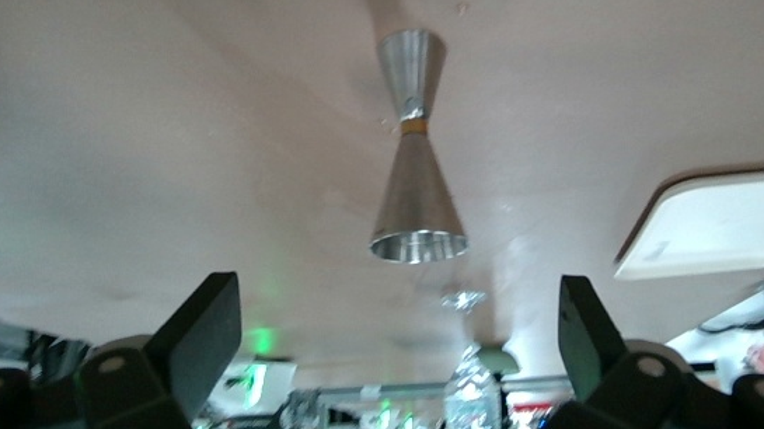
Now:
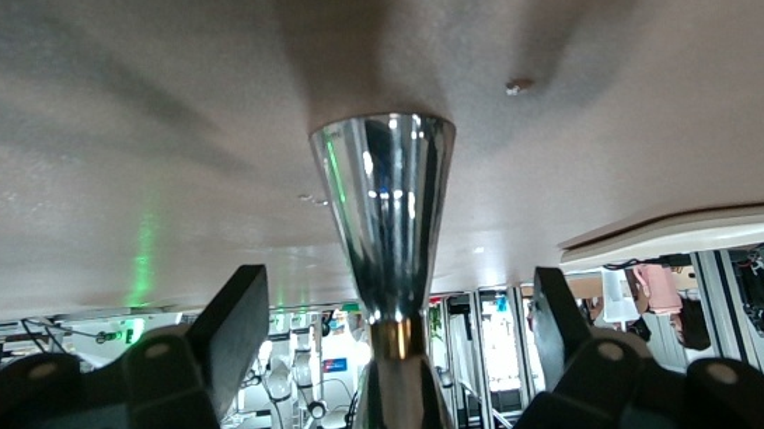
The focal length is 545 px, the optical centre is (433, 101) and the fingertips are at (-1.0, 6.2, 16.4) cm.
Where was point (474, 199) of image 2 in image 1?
[484, 136]
